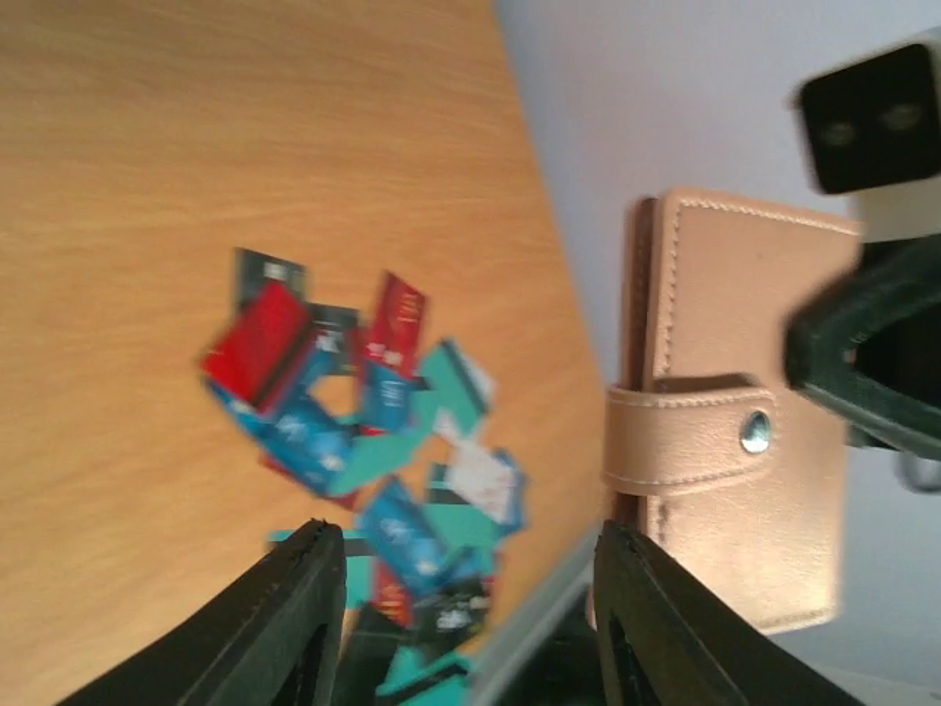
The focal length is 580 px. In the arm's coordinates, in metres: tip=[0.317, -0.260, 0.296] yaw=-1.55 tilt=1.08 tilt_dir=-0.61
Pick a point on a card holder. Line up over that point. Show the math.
Card holder: pixel (727, 466)
Going straight down, the gripper lands at: (32, 544)
Error right in the picture ≈ 0.057 m
Error up in the picture ≈ 0.019 m
Picture right, in the arm's axes = (cos(yaw), sin(yaw)) = (cos(-1.55), sin(-1.55)) = (0.021, -1.000)
Picture up, in the arm's axes = (-sin(yaw), cos(yaw)) = (1.000, 0.021)
Move = error right * picture right + error up * picture up = 0.057 * (0.021, -1.000) + 0.019 * (1.000, 0.021) = (0.020, -0.057) m
Target = tip + move = (0.317, -0.260) + (0.020, -0.057) = (0.337, -0.317) m
Length of the move = sqrt(0.020^2 + (-0.057)^2) = 0.060 m
Lined up to begin with (within 0.02 m)? 0.060 >= 0.02, so no
